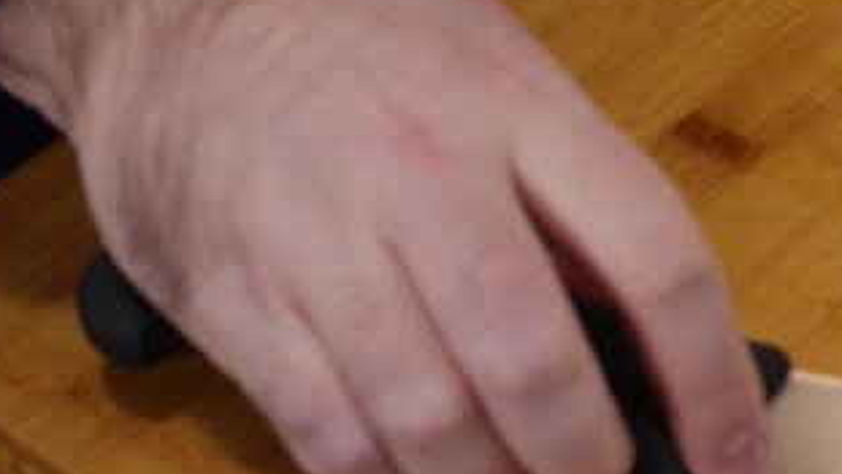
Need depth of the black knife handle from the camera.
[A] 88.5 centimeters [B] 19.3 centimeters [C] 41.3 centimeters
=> A
